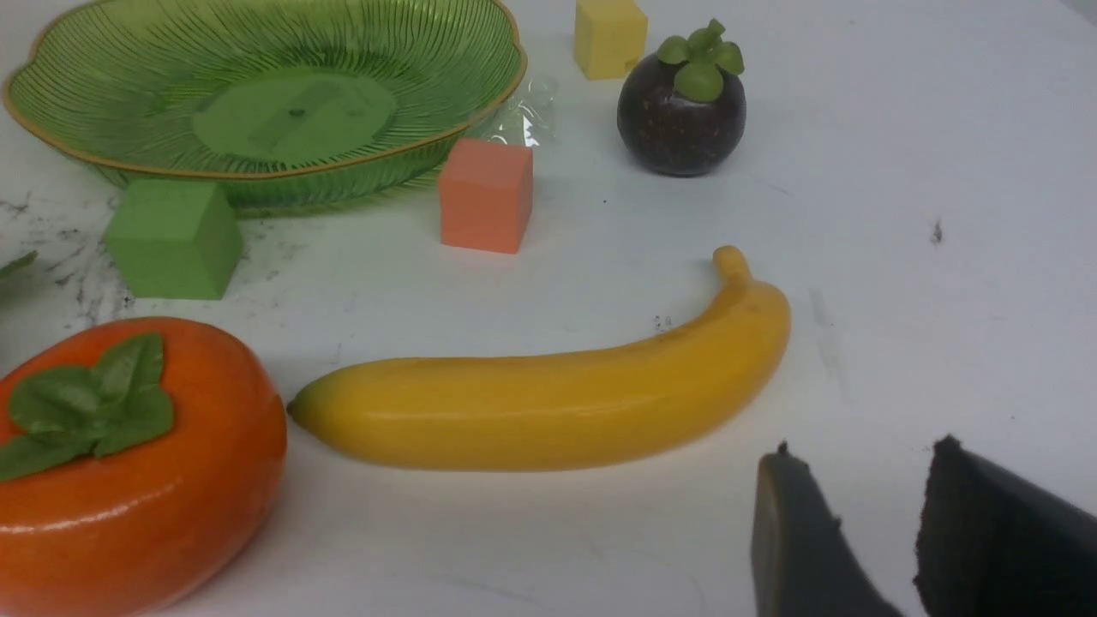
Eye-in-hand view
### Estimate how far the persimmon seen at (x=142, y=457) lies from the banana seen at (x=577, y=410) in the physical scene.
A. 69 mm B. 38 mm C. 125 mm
C

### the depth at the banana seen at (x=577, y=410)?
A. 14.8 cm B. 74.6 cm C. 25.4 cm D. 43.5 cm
C

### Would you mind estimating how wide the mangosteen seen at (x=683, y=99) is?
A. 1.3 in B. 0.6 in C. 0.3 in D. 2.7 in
D

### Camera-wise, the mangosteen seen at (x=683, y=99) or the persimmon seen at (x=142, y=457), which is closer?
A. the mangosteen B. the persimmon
B

